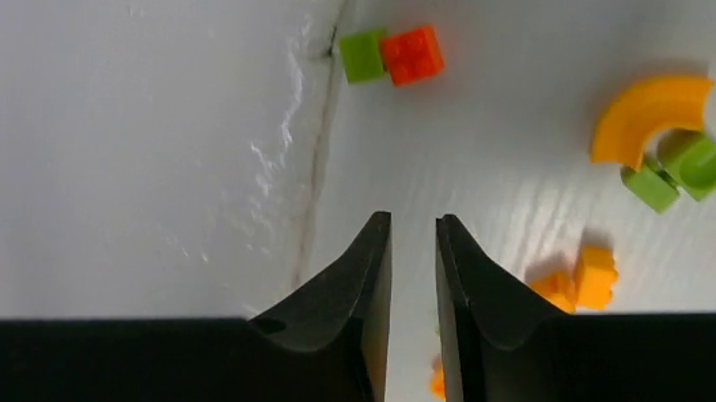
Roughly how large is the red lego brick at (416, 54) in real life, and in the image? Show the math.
Actual span: about 1.8 cm
Edges: (386, 64), (439, 47)
Span in pixels = sqrt((439 - 386)^2 + (64 - 47)^2) = 56 px
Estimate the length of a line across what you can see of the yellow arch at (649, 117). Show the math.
Actual span: about 4.2 cm
Edges: (592, 153), (711, 80)
Span in pixels = sqrt((711 - 592)^2 + (153 - 80)^2) = 140 px
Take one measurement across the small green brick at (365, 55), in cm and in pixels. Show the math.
Actual span: about 1.5 cm
Edges: (361, 33), (370, 79)
Span in pixels = sqrt((370 - 361)^2 + (79 - 33)^2) = 47 px
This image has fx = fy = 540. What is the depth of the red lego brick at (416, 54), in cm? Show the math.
Depth = focal length * actual span / span in pixels = 540 * 1.8 / 56 = 17.4 cm
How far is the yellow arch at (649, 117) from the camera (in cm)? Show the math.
Depth = focal length * actual span / span in pixels = 540 * 4.2 / 140 = 16.2 cm
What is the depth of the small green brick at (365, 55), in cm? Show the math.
Depth = focal length * actual span / span in pixels = 540 * 1.5 / 47 = 17.2 cm
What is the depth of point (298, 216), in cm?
20.9
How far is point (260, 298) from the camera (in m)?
0.22
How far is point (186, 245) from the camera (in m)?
0.22
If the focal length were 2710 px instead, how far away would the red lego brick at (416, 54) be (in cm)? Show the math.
Depth = focal length * actual span / span in pixels = 2710 * 1.8 / 56 = 87.1 cm
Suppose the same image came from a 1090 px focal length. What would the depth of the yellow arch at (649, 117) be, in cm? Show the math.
Depth = focal length * actual span / span in pixels = 1090 * 4.2 / 140 = 32.7 cm
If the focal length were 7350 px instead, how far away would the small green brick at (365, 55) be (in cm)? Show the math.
Depth = focal length * actual span / span in pixels = 7350 * 1.5 / 47 = 234.6 cm
